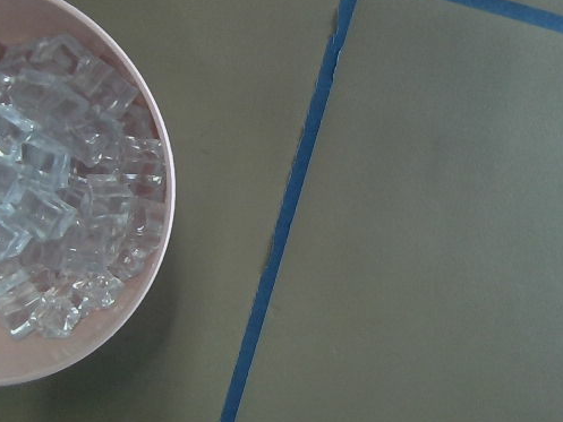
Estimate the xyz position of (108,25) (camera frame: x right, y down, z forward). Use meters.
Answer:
(-0.112, -0.120, 0.340)

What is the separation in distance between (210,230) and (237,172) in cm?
4.3

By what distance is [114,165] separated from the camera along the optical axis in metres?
0.29

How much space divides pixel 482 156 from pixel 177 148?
199mm

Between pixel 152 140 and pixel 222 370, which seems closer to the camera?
pixel 152 140

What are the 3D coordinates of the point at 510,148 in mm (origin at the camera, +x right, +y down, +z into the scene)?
(148, -40, 341)

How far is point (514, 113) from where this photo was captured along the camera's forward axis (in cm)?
33.9

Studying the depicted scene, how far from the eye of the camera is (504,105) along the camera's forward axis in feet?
1.11

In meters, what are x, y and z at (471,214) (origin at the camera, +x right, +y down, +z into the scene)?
(0.125, 0.002, 0.345)

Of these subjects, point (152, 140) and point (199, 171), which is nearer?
point (152, 140)

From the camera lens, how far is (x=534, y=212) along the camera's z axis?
34.4 centimetres

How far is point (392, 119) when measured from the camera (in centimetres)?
34.1

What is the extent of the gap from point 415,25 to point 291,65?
0.08m

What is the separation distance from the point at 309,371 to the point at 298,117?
0.563 ft

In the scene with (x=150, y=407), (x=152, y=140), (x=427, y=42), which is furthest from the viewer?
(x=150, y=407)

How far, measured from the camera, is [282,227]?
0.35 m

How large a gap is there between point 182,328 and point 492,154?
235 millimetres

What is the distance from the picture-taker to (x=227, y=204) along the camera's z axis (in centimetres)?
34.8

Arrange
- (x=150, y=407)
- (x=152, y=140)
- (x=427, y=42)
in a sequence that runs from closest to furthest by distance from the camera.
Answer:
(x=152, y=140), (x=427, y=42), (x=150, y=407)

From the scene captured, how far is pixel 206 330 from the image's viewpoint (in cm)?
35.5

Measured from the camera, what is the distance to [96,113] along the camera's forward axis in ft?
0.94

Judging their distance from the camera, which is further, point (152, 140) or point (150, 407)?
point (150, 407)

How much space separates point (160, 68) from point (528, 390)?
326 millimetres
